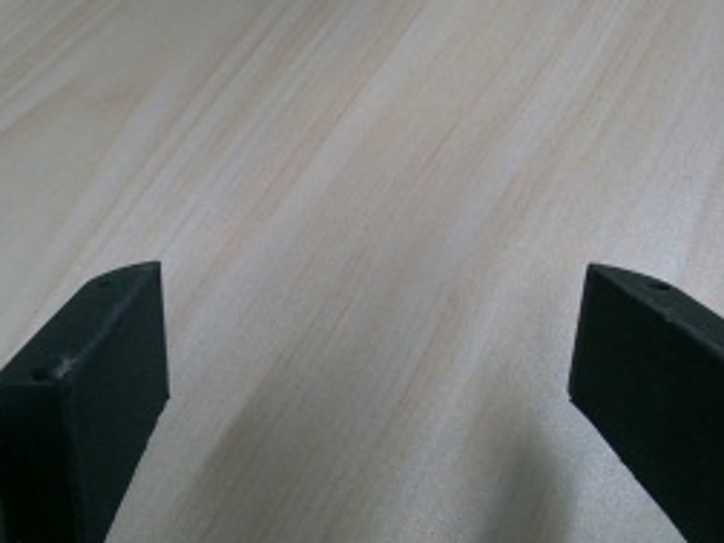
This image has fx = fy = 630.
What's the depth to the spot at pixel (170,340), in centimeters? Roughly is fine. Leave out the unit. 13
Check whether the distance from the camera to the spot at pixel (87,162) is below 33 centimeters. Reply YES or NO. YES
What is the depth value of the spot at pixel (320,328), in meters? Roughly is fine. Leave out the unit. 0.13
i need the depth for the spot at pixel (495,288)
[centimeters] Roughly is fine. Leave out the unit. 13
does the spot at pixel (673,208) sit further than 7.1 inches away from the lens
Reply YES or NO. NO
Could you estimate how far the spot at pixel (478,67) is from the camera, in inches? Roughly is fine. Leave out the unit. 6
